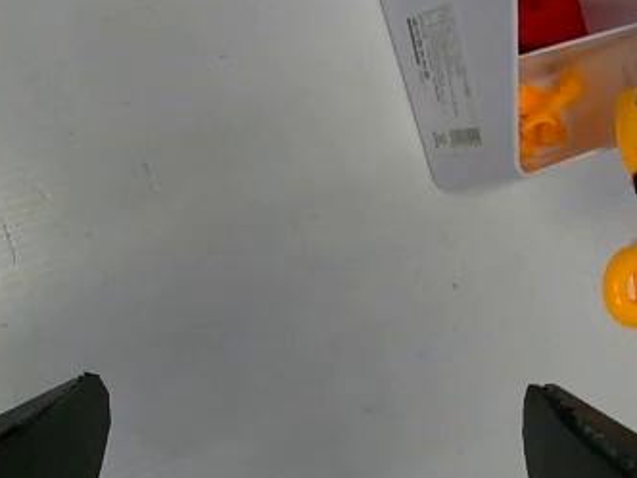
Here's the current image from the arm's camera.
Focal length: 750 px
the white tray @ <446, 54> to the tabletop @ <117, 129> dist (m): 0.149
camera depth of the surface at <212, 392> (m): 0.342
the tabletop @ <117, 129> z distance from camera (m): 0.334
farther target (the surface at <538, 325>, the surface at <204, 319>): surface at <538, 325>
